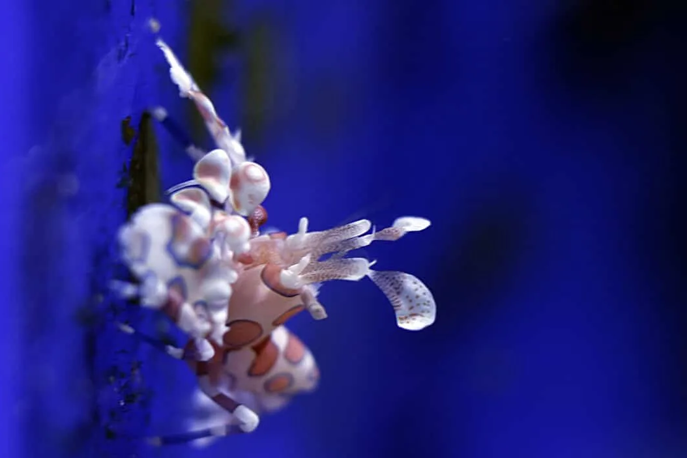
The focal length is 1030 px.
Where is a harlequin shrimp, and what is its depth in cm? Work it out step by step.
Location: (246, 274)
Endpoints: (152, 24), (308, 390)
Size in the image = sqrt((308 - 152)^2 + (390 - 24)^2) = 398 px
Real size ≈ 3.8 cm
Distance from the camera = focal length * real size / size in the image = 1030 * 3.8 / 398 = 9.8 cm
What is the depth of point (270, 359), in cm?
11.2
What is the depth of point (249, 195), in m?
0.097
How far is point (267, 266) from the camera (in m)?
0.101
